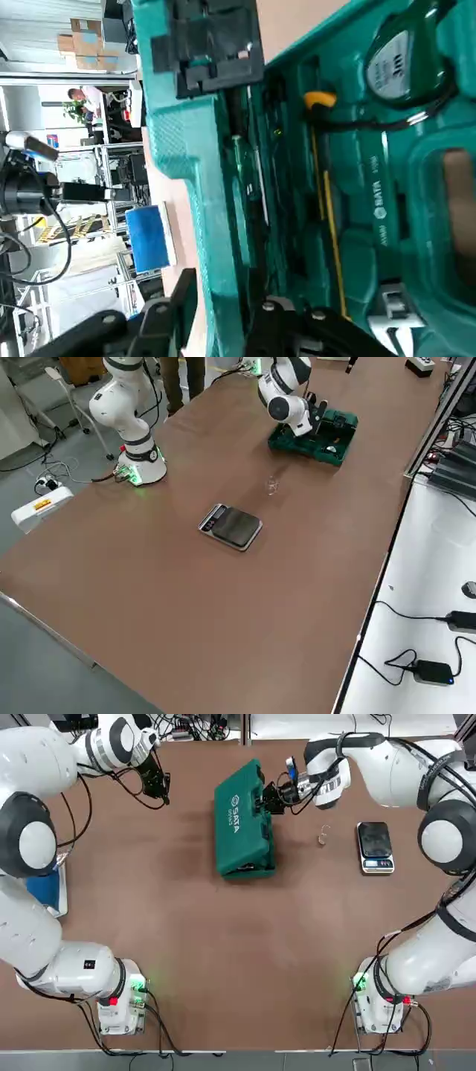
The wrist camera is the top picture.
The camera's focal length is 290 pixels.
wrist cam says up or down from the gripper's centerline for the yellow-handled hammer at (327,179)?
up
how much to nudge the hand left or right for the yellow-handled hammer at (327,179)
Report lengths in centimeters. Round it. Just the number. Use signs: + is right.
9
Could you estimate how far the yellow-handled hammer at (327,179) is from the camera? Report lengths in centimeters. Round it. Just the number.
28
